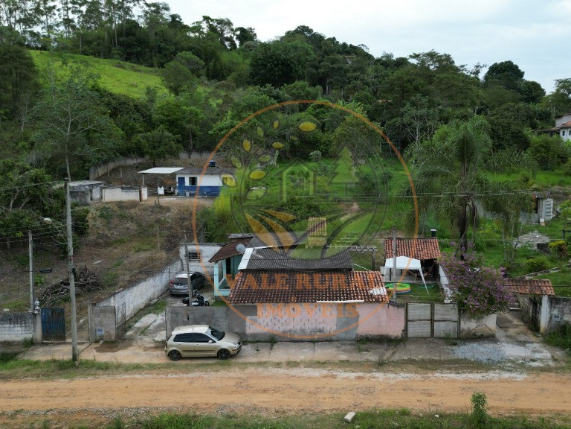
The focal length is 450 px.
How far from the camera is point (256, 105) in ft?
131

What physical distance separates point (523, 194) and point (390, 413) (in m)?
10.2

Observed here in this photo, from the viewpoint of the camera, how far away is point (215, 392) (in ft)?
36.9

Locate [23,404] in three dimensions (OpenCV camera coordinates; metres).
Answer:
(-6.32, 4.59, 11.01)

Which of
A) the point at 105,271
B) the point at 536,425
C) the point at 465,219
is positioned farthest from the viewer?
the point at 105,271

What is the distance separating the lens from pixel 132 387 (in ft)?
38.4

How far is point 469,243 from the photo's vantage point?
18959 mm

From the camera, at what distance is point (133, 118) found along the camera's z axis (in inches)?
1616

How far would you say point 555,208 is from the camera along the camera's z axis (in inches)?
1048

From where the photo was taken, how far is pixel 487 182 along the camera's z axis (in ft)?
52.7

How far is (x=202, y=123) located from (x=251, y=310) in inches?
1241

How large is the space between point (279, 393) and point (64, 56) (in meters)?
59.0

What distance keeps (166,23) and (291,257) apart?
66.7m

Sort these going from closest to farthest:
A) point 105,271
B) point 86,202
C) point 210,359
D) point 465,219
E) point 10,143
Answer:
point 210,359, point 465,219, point 105,271, point 86,202, point 10,143

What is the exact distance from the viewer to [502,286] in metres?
13.4

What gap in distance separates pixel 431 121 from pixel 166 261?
1066 inches

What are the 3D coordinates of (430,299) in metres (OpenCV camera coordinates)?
(5.51, 3.24, 16.86)

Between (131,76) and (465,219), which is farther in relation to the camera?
(131,76)

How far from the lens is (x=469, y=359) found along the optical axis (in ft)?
41.6

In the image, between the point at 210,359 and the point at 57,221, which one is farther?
the point at 57,221

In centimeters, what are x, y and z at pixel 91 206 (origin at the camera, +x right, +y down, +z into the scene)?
(-1196, -48, 2798)

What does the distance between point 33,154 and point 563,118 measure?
50155 mm

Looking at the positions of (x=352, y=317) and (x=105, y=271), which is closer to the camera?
(x=352, y=317)
